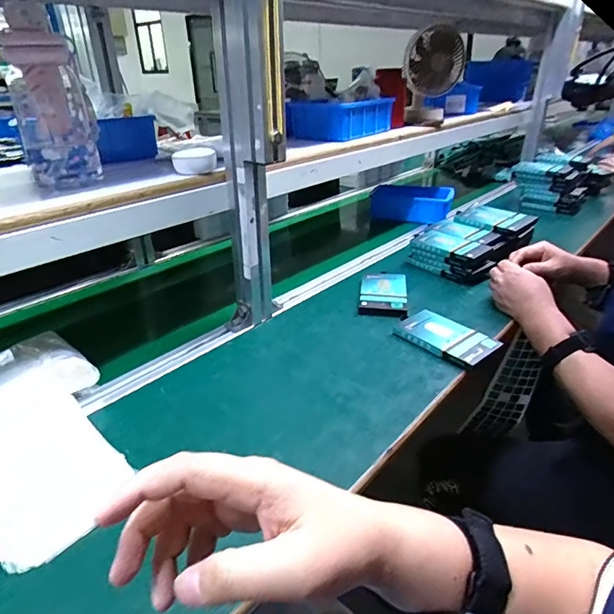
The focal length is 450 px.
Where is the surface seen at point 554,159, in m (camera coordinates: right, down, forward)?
(0.641, -0.381, 1.168)

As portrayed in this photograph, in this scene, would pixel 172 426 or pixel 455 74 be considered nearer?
pixel 172 426

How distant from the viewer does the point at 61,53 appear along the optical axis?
19.95 inches

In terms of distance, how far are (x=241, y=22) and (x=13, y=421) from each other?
0.504m

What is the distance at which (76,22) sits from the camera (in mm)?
713

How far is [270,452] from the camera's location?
1.603 feet

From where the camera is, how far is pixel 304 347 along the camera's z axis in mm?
676

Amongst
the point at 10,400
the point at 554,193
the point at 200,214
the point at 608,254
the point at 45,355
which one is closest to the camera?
the point at 10,400

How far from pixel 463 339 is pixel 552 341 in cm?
13.4

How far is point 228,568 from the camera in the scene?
0.202m

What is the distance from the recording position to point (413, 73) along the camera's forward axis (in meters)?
1.016

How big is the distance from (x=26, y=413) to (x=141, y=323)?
0.542 metres

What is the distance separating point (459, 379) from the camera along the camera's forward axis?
0.582 meters

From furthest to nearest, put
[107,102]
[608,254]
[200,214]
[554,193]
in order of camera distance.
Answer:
1. [608,254]
2. [554,193]
3. [107,102]
4. [200,214]

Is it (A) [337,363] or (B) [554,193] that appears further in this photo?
(B) [554,193]

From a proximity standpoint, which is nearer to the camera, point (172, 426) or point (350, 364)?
point (172, 426)

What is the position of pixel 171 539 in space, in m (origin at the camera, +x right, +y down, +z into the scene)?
(-0.072, 0.123, 0.240)

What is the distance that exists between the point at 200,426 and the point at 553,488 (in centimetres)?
68.4

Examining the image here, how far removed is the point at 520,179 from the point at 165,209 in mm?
1025

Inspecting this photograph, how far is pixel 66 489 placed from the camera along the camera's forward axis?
0.437 metres

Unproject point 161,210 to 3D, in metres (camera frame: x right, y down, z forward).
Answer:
(-0.186, -0.124, 0.579)

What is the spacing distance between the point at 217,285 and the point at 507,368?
707mm

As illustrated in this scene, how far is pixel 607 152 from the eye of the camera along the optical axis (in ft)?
4.846
